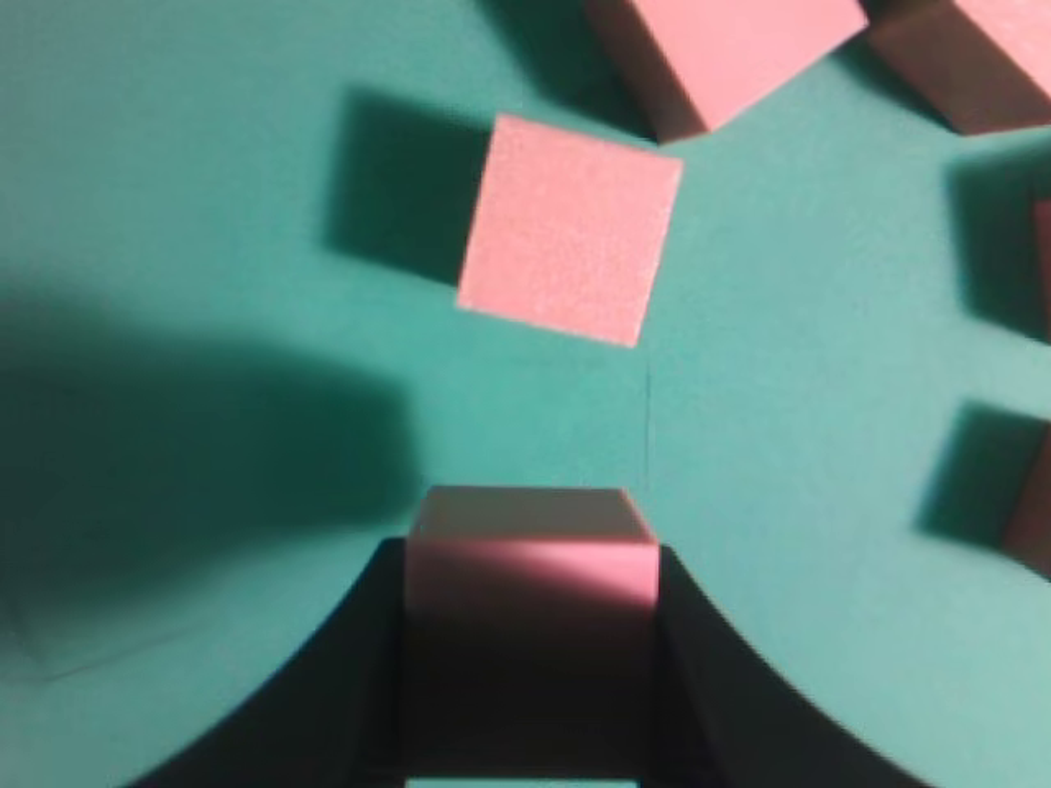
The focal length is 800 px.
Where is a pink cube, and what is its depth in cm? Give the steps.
Location: (575, 206)
Edge pixels: (544, 327), (590, 139)
Size in the image = sqrt((590 - 544)^2 + (327 - 139)^2) = 194 px
Actual size: about 3.0 cm
Depth = focal length * actual size / size in the image = 800 * 3.0 / 194 = 12.4 cm
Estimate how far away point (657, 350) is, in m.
0.165
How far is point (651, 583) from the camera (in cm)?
9.8
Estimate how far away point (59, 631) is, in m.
0.162
